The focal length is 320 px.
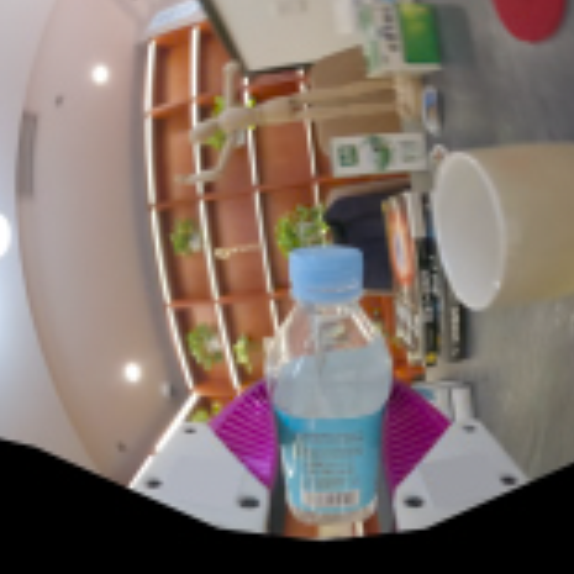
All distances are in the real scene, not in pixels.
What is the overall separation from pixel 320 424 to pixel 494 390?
26.7 centimetres

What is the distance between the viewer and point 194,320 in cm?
271.6

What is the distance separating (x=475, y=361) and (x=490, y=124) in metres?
0.255

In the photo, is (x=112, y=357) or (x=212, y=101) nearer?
(x=112, y=357)

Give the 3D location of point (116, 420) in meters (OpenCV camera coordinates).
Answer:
(-1.241, 0.988, 1.934)

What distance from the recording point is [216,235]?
2534 mm

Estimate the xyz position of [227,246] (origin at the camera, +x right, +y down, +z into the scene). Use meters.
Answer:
(-0.477, -0.315, 2.540)

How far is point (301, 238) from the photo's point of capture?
2267 mm

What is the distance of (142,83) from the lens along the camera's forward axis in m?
2.254

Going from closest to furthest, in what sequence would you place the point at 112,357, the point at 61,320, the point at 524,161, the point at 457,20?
the point at 524,161, the point at 457,20, the point at 61,320, the point at 112,357

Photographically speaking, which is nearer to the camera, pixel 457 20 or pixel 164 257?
pixel 457 20

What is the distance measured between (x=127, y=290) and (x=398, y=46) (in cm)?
248.6

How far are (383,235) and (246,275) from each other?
1.726 metres

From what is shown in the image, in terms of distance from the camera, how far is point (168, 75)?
91.63 inches

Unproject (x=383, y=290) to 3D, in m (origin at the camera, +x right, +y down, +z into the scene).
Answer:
(0.314, 0.016, 1.032)

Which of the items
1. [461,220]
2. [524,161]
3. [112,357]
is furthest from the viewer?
[112,357]

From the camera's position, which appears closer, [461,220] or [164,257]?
[461,220]

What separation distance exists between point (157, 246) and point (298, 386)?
8.599 ft

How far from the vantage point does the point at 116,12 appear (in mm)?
1708

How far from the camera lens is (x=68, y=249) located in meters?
1.716

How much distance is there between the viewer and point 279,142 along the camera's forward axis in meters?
2.332

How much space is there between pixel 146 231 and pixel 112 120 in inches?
38.54

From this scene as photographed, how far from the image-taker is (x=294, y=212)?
225.4 cm
